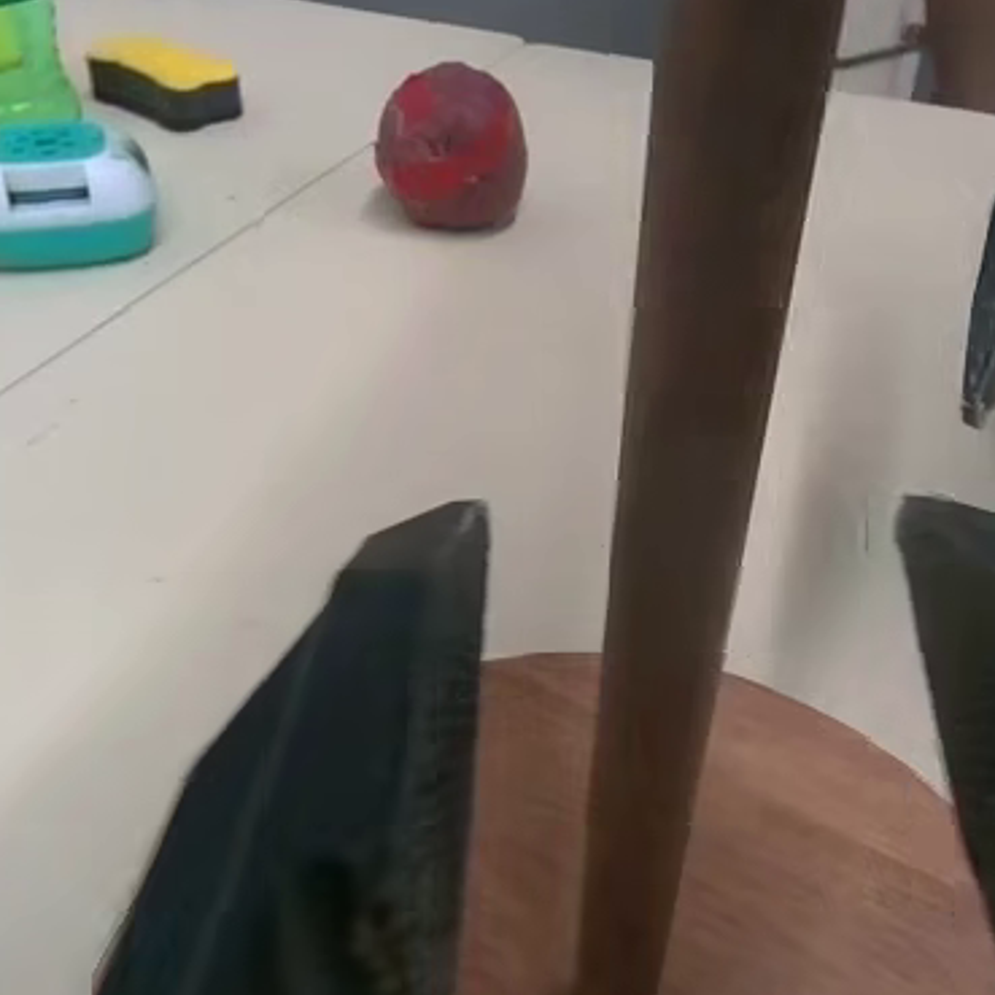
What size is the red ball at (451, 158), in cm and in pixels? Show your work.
Real span ≈ 5.9 cm
Endpoints: (451, 63), (451, 230)
Span in the image = 230 - 63 = 167 px
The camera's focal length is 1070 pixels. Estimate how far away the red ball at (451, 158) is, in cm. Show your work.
Depth = focal length · real span / span in the image = 1070 · 5.9 / 167 = 37.8 cm
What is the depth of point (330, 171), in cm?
44.8
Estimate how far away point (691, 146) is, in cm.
7.6
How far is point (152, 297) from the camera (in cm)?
34.9
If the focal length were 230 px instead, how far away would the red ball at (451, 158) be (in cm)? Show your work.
Depth = focal length · real span / span in the image = 230 · 5.9 / 167 = 8.1 cm
